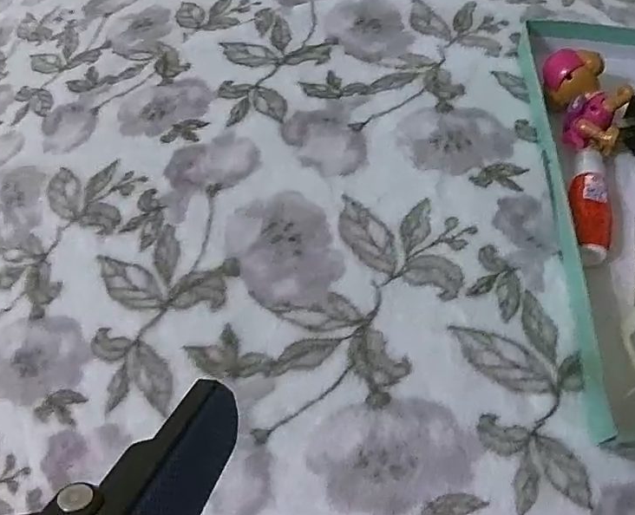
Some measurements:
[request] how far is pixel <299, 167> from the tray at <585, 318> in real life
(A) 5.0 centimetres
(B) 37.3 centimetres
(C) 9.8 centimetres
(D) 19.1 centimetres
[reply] (D)
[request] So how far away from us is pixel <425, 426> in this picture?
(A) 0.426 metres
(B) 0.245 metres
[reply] (B)
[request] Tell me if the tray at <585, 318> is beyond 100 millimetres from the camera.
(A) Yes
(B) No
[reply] (A)
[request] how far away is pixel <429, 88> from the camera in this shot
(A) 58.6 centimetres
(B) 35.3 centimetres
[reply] (B)
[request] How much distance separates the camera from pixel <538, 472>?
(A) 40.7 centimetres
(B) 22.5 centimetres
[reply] (B)
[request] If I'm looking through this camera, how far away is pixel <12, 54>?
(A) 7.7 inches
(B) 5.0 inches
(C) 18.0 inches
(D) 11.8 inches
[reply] (C)
